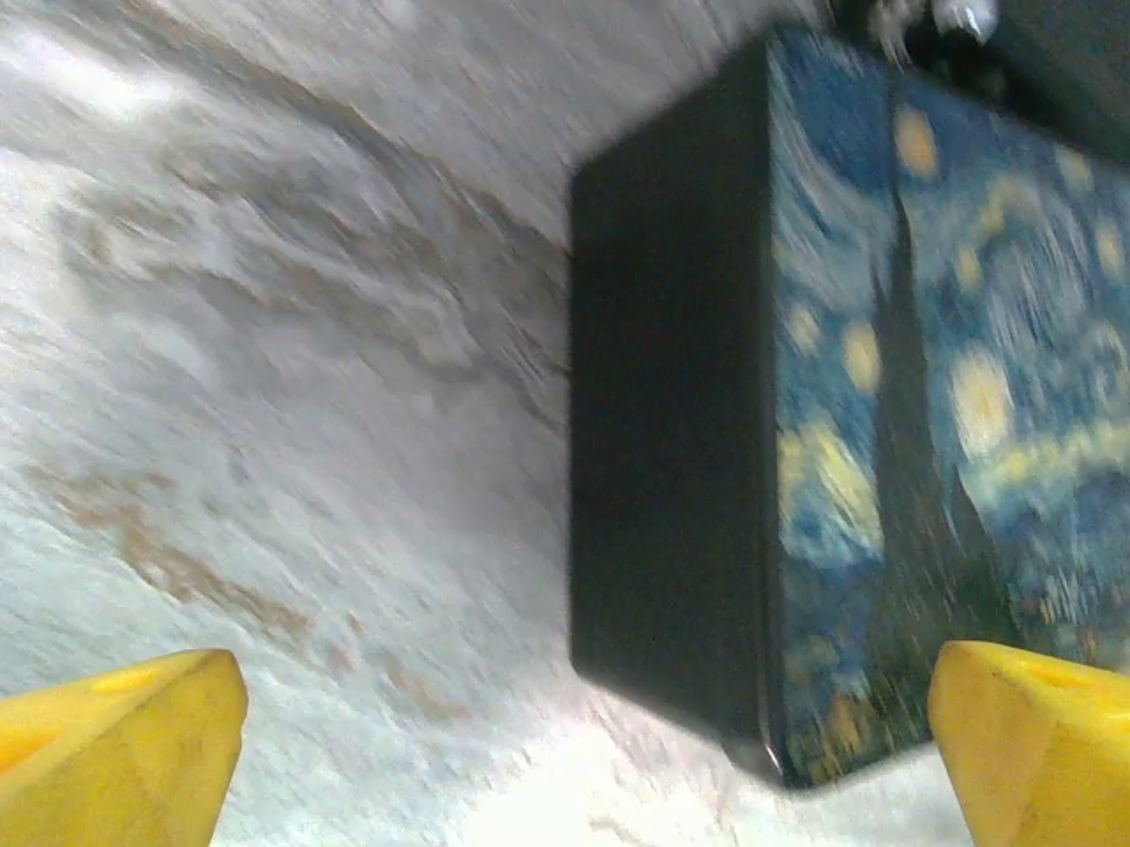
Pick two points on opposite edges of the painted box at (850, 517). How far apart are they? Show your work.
True size ≈ 17.3 cm
Opposite edges: (850, 48), (850, 772)
Size in pixels = 772 - 48 = 724 px
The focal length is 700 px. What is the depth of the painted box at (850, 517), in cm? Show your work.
Depth = focal length × true size / size in pixels = 700 × 17.3 / 724 = 16.7 cm
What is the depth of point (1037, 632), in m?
0.205
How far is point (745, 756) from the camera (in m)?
0.152
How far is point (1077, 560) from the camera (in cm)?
21.9
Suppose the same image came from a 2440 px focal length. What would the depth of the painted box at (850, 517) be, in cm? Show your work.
Depth = focal length × true size / size in pixels = 2440 × 17.3 / 724 = 58.3 cm
